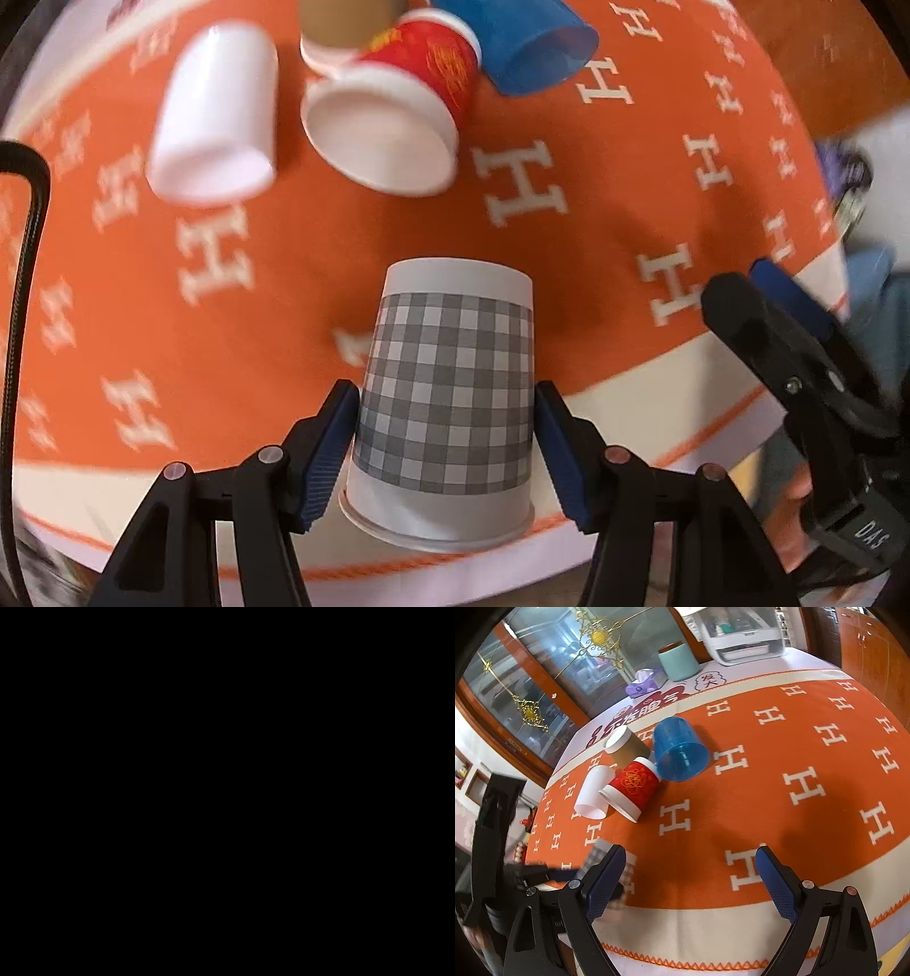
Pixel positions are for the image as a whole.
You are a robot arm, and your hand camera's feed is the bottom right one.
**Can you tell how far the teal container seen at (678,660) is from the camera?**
439mm.

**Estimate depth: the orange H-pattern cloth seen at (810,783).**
186mm.

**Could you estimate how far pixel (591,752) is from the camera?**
493mm.

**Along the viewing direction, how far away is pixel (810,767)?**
194mm.

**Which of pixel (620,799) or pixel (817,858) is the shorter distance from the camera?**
Pixel (817,858).

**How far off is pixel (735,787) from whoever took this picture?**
229mm.

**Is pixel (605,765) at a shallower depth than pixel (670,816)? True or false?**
False.

